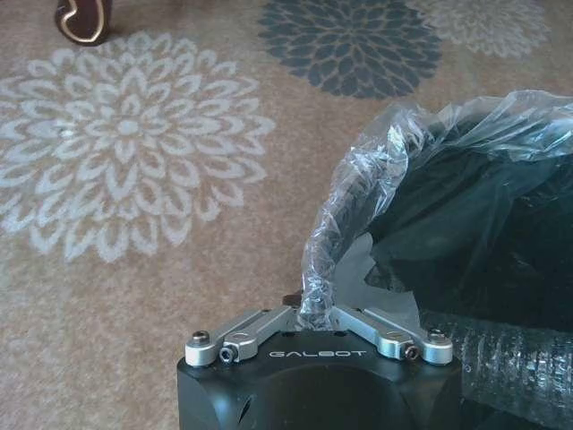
How far is pixel <55, 389> from where the picture was taken? In centimetres, please. Tell me briefly. Answer: In camera coordinates, pixel <55, 389> has a depth of 37.9 cm.
How far from pixel <451, 171> is pixel <251, 295>? In centimetres, please. Tell me briefly. Answer: A string stretched from pixel <251, 295> to pixel <451, 171> would measure 31.3 cm.
How far does pixel <384, 174> lie from the point of view of this shot? In centimetres, please. Tell me briefly. Answer: The distance between the lens and pixel <384, 174> is 17.5 cm.
How far is pixel <221, 115> from me, looking through this camera? In centimetres, please. Tell me briefly. Answer: From the viewpoint of this photo, pixel <221, 115> is 57.7 cm away.
